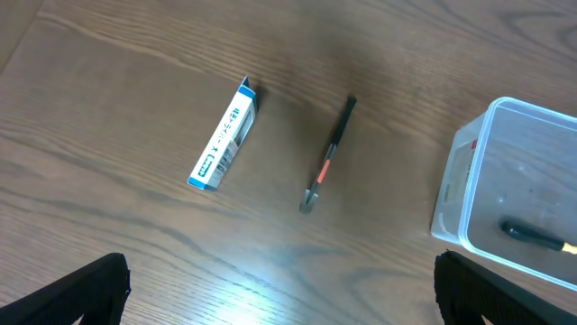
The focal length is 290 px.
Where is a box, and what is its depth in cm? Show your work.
Pixel: (217, 157)
Endpoints: (200, 188), (254, 92)
Size in the image = sqrt((254 - 200)**2 + (188 - 92)**2) = 110 px
Actual size ~ 13.2 cm
Distance = focal length * actual size / size in the image = 290 * 13.2 / 110 = 34.8 cm
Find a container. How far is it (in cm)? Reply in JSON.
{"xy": [509, 179], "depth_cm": 41.5}
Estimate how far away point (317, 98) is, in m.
0.440
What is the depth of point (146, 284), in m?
0.388
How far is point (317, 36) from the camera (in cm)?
46.1
